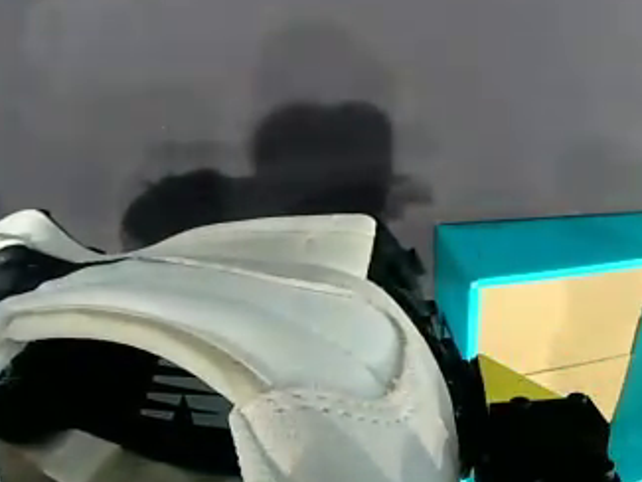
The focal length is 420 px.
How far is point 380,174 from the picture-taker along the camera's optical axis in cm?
40.5

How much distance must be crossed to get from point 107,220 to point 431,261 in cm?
37.5

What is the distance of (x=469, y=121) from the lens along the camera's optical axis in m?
0.38

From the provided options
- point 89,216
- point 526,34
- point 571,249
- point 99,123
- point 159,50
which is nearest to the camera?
point 571,249

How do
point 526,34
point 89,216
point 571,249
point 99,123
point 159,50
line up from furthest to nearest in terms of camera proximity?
point 89,216 > point 99,123 > point 159,50 > point 526,34 > point 571,249

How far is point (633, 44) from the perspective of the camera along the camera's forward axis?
0.33 meters

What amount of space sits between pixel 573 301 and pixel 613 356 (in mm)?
135

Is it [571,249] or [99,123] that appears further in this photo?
[99,123]

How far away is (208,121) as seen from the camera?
0.40 meters

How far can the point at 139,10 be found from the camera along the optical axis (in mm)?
366

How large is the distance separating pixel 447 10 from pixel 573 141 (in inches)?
7.69

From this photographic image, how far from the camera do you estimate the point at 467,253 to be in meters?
0.34

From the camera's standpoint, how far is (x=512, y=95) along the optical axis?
0.36 m

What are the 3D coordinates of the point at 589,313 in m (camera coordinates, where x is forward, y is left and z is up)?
(0.436, -0.328, -0.099)

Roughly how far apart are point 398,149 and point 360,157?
3.8cm

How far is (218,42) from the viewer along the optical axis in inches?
14.67

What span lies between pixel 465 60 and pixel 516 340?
0.33 metres

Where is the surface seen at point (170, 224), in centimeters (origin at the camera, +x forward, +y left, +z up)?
(44.1, 16.8, 1.5)

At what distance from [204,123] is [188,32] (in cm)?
9.5

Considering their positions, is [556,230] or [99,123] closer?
[556,230]

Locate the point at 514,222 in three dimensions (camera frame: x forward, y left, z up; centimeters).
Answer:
(40.5, -20.3, 1.8)

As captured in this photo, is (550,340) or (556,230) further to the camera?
(550,340)

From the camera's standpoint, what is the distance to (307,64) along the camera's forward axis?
1.226 ft
